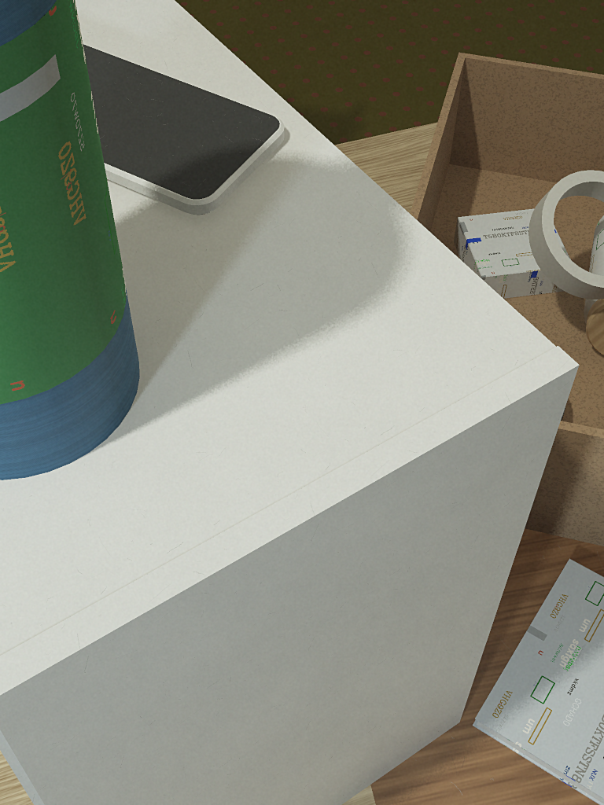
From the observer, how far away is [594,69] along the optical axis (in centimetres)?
217.9

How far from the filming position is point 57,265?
11.45 inches

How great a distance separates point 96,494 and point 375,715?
10.09 inches

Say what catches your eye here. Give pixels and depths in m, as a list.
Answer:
- box (502,252): 0.877 m

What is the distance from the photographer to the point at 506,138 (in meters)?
0.960

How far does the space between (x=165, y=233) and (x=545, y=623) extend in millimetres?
403

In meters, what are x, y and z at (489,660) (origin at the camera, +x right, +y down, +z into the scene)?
(0.124, 0.171, 0.680)

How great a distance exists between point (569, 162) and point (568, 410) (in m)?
0.281

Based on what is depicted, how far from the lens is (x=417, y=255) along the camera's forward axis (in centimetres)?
41.8

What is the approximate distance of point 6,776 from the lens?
0.630 metres

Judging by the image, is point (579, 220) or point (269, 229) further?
point (579, 220)

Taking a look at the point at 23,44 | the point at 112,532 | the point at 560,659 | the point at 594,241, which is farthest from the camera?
the point at 594,241

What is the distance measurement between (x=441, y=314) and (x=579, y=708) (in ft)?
1.179

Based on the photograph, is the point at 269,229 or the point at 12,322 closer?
the point at 12,322

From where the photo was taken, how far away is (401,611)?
450 millimetres

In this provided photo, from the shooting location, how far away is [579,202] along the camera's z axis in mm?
965

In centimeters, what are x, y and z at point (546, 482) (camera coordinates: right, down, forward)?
(16.6, 5.4, 69.6)

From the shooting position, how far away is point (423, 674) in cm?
53.5
